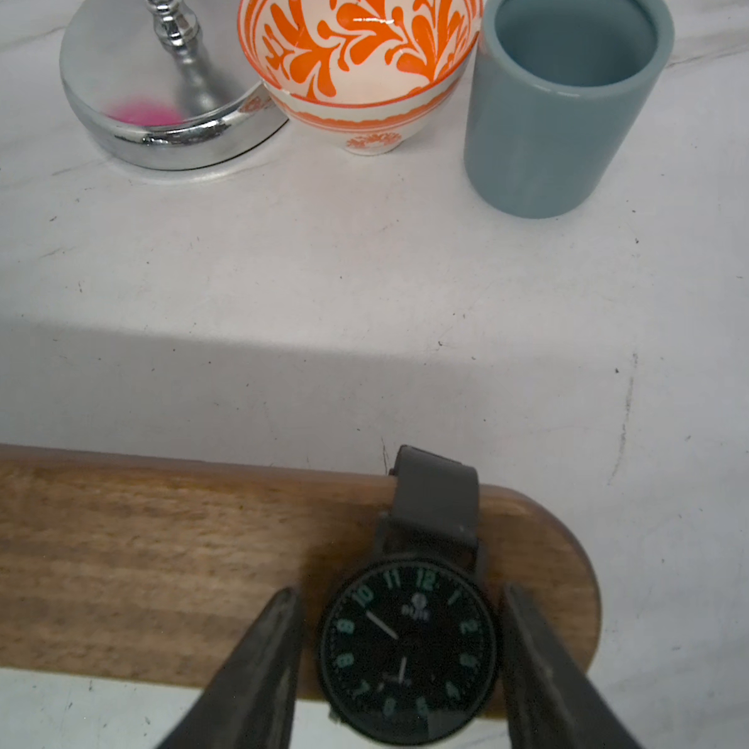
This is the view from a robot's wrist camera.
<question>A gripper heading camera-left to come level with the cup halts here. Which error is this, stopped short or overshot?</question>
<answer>Overshot.</answer>
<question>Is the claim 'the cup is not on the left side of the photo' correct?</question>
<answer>Yes.</answer>
